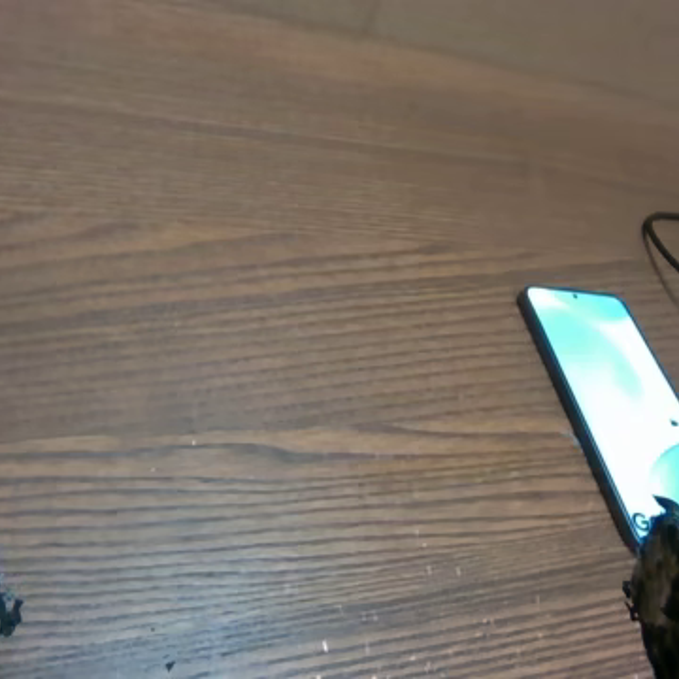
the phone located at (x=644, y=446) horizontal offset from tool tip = 175 mm right
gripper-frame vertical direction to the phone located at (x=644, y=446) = down
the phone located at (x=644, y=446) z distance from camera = 308 mm
